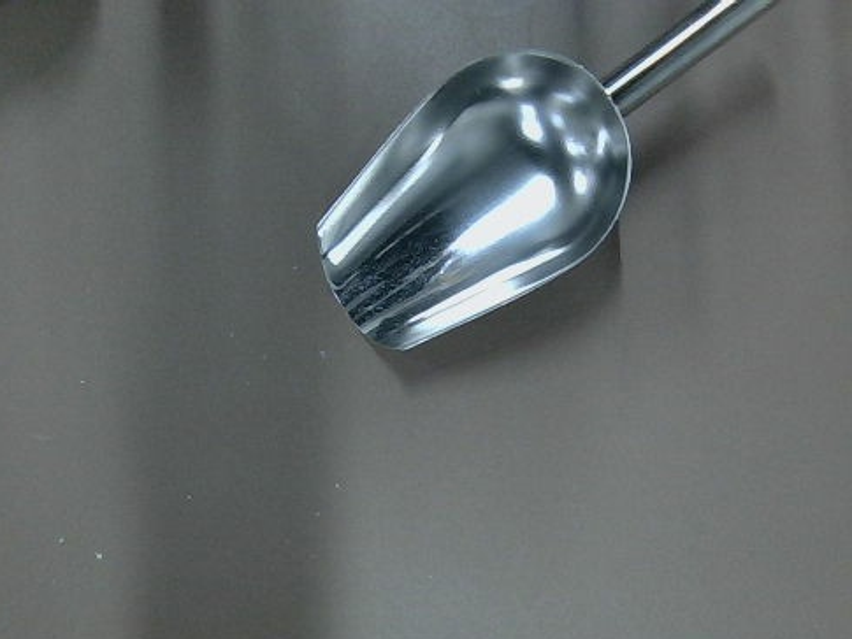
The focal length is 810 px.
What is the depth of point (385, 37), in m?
0.385
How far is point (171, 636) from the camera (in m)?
0.386
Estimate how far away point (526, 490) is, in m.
0.382
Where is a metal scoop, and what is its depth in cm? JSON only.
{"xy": [492, 192], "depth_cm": 35.5}
